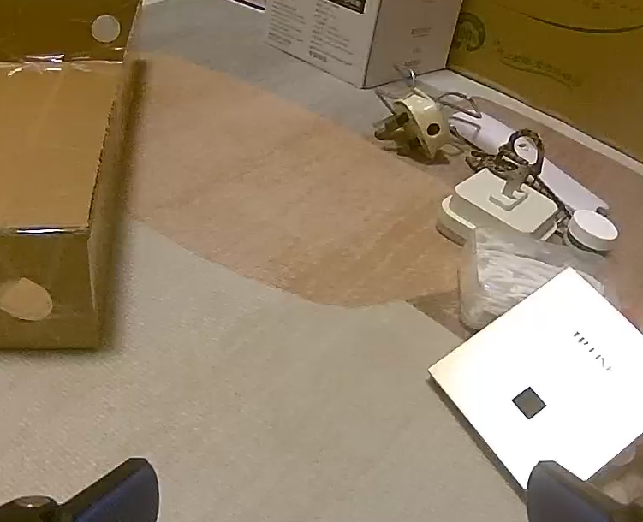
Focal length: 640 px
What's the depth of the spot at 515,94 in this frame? 23.2 inches
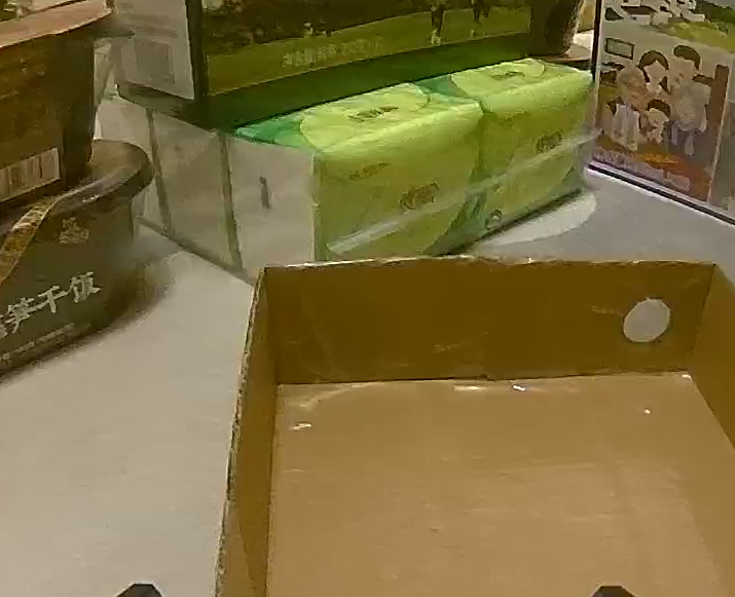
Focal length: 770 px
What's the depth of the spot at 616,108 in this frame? 22.5 inches
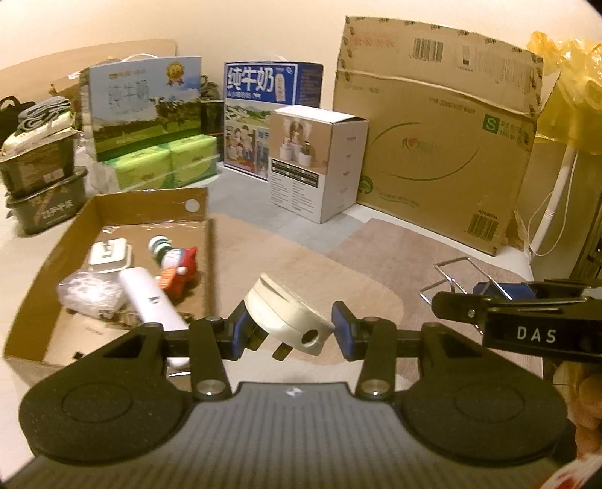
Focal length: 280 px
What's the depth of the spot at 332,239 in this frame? 18.1 inches
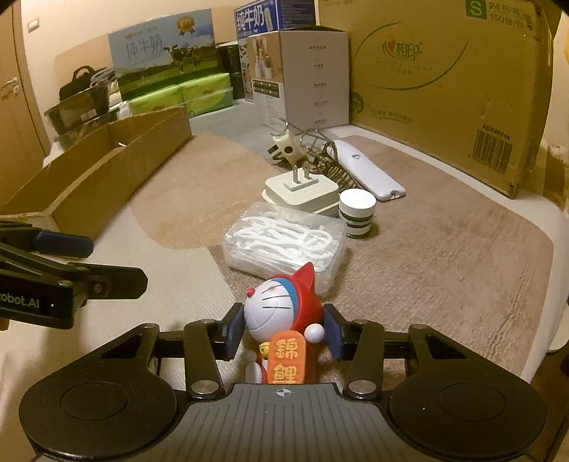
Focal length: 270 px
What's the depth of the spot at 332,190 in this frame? 9.4 inches
